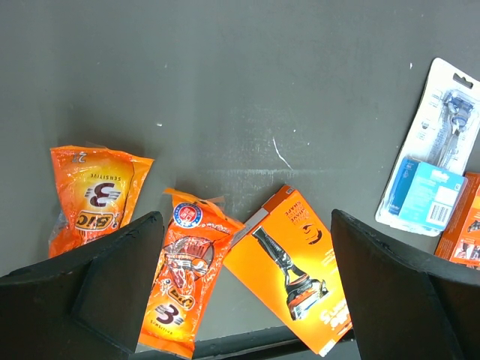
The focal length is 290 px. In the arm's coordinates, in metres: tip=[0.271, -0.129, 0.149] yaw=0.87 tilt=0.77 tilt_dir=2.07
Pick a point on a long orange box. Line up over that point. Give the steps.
Long orange box: at (280, 256)
Where the gripper would land: (200, 178)
Offset right in the image ≈ 0.074 m
Offset up in the image ≈ -0.080 m
Image right, in the arm's axes = (cos(yaw), sin(yaw)) = (cos(0.87), sin(0.87)) = (0.645, 0.764)
Image up, in the arm's axes = (-sin(yaw), cos(yaw)) = (-0.764, 0.645)
Move = offset right * image right + offset up * image up = 0.074 * (0.645, 0.764) + (-0.080) * (-0.764, 0.645) = (0.109, 0.005) m
Goal = tip + move = (0.271, -0.129) + (0.109, 0.005) = (0.380, -0.124) m
Distance to move = sqrt(0.109^2 + 0.005^2) = 0.109 m
Already lined up (within 0.02 m)? 0.109 >= 0.02, so no
